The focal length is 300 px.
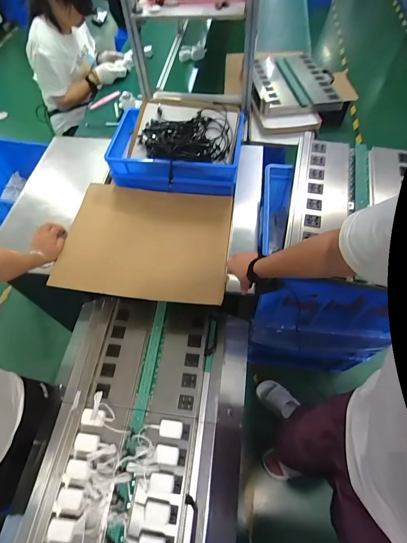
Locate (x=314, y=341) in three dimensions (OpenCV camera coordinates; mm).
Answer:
(401, 253, 1087)

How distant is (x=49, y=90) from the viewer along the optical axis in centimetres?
149.2

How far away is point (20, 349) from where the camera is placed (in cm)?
168.9

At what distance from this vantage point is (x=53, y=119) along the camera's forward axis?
1610mm

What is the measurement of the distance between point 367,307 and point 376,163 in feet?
1.432

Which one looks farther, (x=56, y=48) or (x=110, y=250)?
(x=56, y=48)

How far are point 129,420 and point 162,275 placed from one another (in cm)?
42.0

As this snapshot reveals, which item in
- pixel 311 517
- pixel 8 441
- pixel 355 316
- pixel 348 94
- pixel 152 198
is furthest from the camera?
pixel 348 94

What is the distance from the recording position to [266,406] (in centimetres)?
141.8

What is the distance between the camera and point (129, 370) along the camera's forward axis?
0.921 meters

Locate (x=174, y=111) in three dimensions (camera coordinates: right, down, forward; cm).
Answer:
(-10.0, -54.9, 102.5)

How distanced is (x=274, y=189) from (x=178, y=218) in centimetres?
34.7

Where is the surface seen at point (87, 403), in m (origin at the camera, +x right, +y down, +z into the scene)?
(-0.327, 0.371, 0.842)

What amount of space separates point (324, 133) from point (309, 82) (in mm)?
1083

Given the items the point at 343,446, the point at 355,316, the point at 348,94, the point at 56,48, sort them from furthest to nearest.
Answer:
the point at 348,94 > the point at 56,48 > the point at 355,316 > the point at 343,446

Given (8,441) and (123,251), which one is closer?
(8,441)

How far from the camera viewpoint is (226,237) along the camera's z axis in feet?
3.237

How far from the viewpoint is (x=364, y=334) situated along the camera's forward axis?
3.354ft

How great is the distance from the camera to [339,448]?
64.6cm

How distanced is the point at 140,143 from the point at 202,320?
0.615 m

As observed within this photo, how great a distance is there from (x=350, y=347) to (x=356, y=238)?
32.55 inches

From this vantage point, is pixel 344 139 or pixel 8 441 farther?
pixel 344 139

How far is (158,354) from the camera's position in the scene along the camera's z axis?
0.942 m
